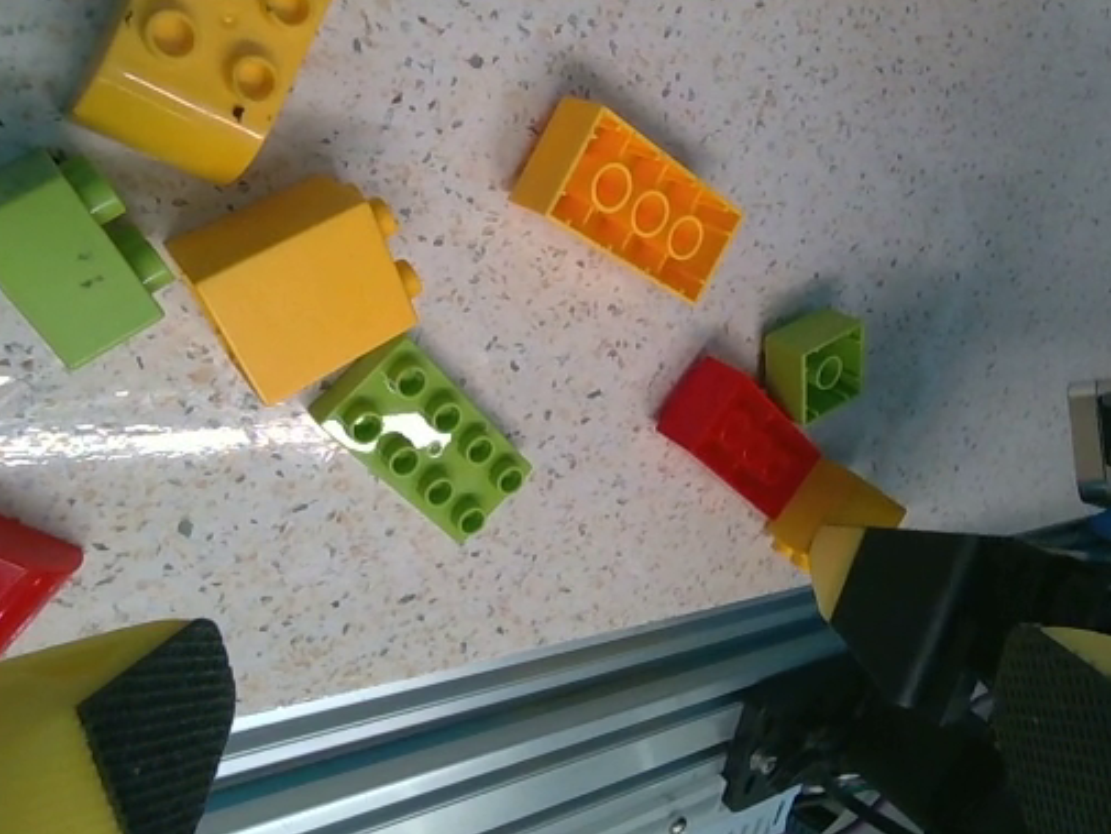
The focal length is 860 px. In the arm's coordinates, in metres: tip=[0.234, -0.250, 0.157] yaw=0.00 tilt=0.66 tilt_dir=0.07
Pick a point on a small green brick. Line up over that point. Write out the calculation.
Small green brick: pixel (403, 419)
Where the gripper would land: (275, 336)
Gap right in the picture ≈ 0.034 m
Gap up in the picture ≈ -0.040 m
Picture right, in the arm's axes = (cos(yaw), sin(yaw)) = (cos(0.00), sin(0.00)) = (1.000, 0.000)
Picture up, in the arm's axes = (-sin(yaw), cos(yaw)) = (0.000, 1.000)
Move = gap right * picture right + gap up * picture up = 0.034 * (1.000, 0.000) + (-0.040) * (0.000, 1.000) = (0.034, -0.040) m
Target = tip + move = (0.234, -0.250) + (0.034, -0.040) = (0.268, -0.290) m
Distance to move = sqrt(0.034^2 + (-0.040)^2) = 0.052 m
Already lined up (within 0.02 m)? 0.052 >= 0.02, so no
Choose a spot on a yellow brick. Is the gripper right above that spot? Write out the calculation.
Yellow brick: pixel (227, 1)
Where the gripper would land: (275, 336)
Gap right in the picture ≈ 0.005 m (measured parallel to the ground, though from here the point appears left of the landing spot)
Gap up in the picture ≈ 0.064 m
Picture right, in the arm's axes = (cos(yaw), sin(yaw)) = (cos(0.00), sin(0.00)) = (1.000, 0.000)
Picture up, in the arm's axes = (-sin(yaw), cos(yaw)) = (0.000, 1.000)
Move = gap right * picture right + gap up * picture up = 0.005 * (1.000, 0.000) + 0.064 * (0.000, 1.000) = (0.005, 0.064) m
Target = tip + move = (0.234, -0.250) + (0.005, 0.064) = (0.239, -0.186) m
Distance to move = sqrt(0.005^2 + 0.064^2) = 0.064 m
Lined up (within 0.02 m)? 0.064 >= 0.02, so no
